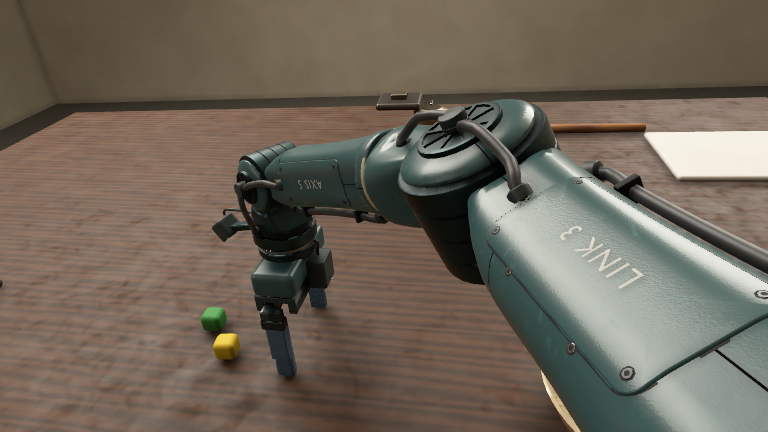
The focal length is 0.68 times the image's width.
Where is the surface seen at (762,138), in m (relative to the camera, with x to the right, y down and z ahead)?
(0.753, -0.154, 1.043)

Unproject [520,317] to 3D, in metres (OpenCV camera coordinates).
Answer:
(0.048, 0.036, 0.185)

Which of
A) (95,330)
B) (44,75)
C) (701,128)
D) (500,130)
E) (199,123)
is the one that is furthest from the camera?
(44,75)

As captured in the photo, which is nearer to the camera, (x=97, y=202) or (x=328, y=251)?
(x=328, y=251)

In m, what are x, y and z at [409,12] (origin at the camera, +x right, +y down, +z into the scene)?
(0.181, -1.445, 3.722)

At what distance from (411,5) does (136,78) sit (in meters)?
2.311

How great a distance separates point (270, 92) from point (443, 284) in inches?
147.29

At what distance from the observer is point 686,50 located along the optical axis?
3.595m

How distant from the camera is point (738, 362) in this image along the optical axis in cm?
11.9

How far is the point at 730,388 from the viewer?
0.379 feet

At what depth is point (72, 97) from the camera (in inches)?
174.76

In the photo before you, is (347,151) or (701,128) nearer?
(347,151)

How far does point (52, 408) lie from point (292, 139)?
2.604 feet

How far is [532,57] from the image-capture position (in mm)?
3758

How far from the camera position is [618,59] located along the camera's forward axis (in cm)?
368.4

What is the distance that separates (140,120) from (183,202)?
600mm

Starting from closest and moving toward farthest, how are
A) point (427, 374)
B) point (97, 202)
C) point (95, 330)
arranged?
point (427, 374) < point (95, 330) < point (97, 202)

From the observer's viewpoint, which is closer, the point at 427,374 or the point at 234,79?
the point at 427,374

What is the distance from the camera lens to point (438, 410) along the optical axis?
54.1 cm

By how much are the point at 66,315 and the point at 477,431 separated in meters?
0.572

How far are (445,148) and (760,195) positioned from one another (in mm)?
854

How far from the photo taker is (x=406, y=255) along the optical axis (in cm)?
79.2

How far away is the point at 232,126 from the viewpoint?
1.363 metres
